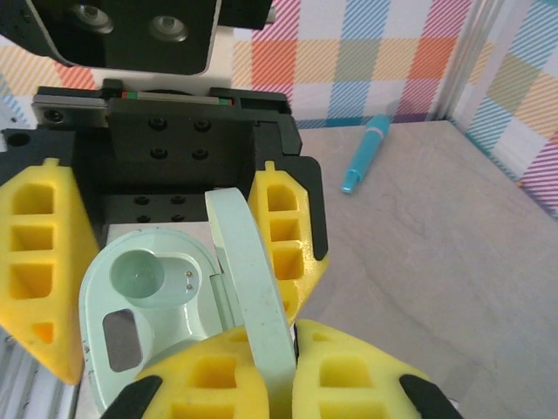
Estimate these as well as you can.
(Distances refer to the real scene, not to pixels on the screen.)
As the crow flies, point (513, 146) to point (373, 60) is 32.4 cm.
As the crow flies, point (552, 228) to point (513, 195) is 8.1 cm.
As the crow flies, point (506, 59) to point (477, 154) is 18.5 cm.
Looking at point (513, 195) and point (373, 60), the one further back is point (373, 60).
